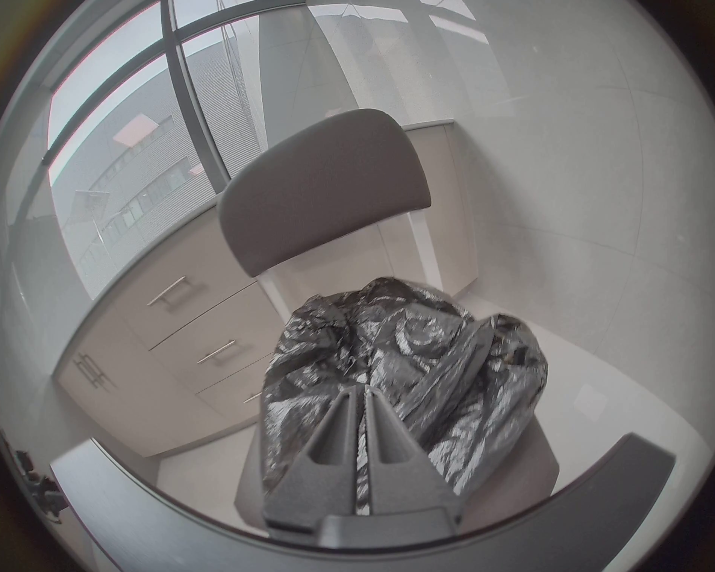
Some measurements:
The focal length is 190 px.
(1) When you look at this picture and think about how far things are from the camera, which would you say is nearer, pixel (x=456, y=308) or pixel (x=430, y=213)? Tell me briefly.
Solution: The nearer to the camera, of pixel (x=456, y=308) and pixel (x=430, y=213), is pixel (x=456, y=308).
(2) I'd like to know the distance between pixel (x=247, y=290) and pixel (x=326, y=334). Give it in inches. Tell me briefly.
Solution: The segment joining pixel (x=247, y=290) and pixel (x=326, y=334) has a length of 12.5 inches.
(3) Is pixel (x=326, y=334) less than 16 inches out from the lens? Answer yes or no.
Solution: yes
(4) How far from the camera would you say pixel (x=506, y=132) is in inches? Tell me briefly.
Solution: Relative to the camera, pixel (x=506, y=132) sits at a depth of 15.2 inches.
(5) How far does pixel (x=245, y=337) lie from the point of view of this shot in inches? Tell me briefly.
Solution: The range from the camera to pixel (x=245, y=337) is 20.6 inches.
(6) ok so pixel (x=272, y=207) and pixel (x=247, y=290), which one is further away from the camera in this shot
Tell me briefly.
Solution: As for pixel (x=272, y=207) and pixel (x=247, y=290), the farther away is pixel (x=247, y=290).
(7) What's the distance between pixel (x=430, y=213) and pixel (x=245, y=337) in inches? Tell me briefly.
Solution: The real-world distance between pixel (x=430, y=213) and pixel (x=245, y=337) is approximately 28.1 inches.
